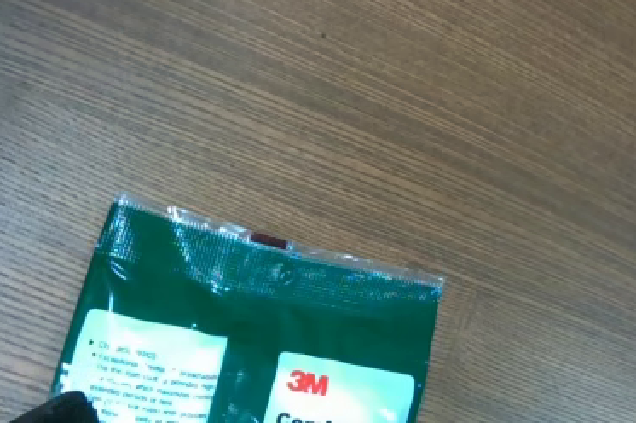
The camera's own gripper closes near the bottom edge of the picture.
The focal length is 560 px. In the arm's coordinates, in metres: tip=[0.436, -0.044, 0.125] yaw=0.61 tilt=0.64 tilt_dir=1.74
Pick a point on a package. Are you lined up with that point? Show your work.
Package: pixel (244, 355)
Spot straight below the gripper: (286, 348)
Gap right in the picture: about -0.016 m
Gap up in the picture: about -0.002 m
Picture right, in the arm's axes = (cos(yaw), sin(yaw)) = (cos(0.61), sin(0.61)) = (0.820, 0.573)
Picture up, in the arm's axes = (-sin(yaw), cos(yaw)) = (-0.573, 0.820)
Move = gap right * picture right + gap up * picture up = -0.016 * (0.820, 0.573) + (-0.002) * (-0.573, 0.820) = (-0.012, -0.011) m
Target = tip + move = (0.436, -0.044) + (-0.012, -0.011) = (0.424, -0.055) m
Distance to move = sqrt((-0.012)^2 + (-0.011)^2) = 0.016 m
Lined up (within 0.02 m)? 0.016 < 0.02, so yes
